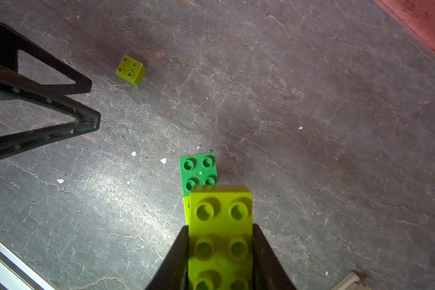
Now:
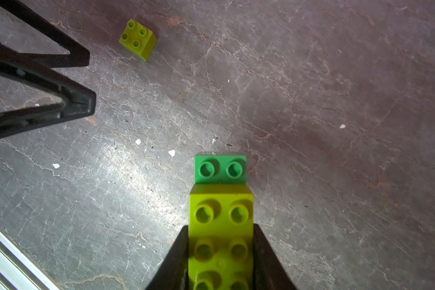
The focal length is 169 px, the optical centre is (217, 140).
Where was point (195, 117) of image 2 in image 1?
[181, 129]
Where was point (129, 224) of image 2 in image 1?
[128, 227]
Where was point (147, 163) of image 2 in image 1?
[142, 171]
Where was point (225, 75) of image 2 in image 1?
[204, 94]
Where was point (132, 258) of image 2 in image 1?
[132, 258]
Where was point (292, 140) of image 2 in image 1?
[262, 142]
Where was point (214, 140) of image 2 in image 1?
[199, 147]
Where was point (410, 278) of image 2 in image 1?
[368, 248]
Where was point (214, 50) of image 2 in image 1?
[194, 75]
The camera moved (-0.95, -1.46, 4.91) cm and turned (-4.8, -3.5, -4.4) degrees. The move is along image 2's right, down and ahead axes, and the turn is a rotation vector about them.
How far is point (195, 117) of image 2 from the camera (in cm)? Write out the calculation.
In image 1: (181, 129)
Lens distortion: small
With the camera's turn undone = (181, 129) rotated by (4.8, 3.5, 4.4) degrees = (193, 113)
Disparity in y = 113 − 117 = -4 px, too small to triangulate
Depth by eye ≈ 23.4 cm
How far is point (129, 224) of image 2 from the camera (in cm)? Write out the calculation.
In image 1: (128, 227)
Lens distortion: small, but non-square pixels can throw off triangulation
Depth by eye ≈ 23.4 cm
